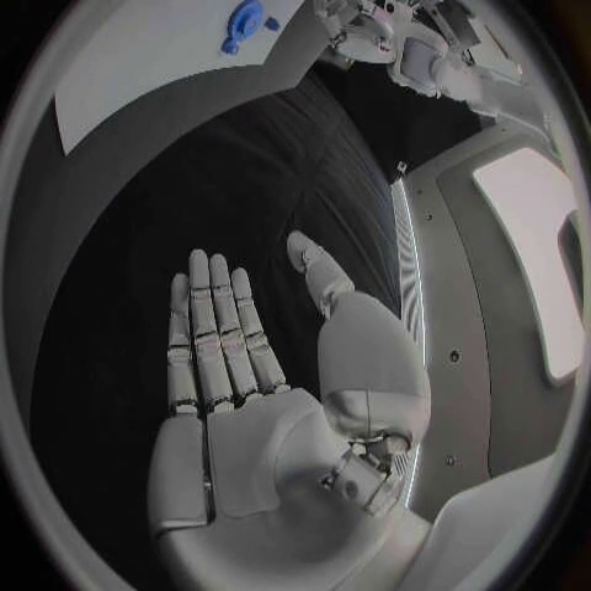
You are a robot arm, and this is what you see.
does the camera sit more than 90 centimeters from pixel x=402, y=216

Yes.

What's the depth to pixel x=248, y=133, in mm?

680 millimeters.

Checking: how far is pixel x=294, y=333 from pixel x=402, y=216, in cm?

217.8 centimeters.

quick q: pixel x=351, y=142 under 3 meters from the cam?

Yes.

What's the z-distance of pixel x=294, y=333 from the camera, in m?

0.613 meters.

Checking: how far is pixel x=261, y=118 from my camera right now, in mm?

762 millimeters.

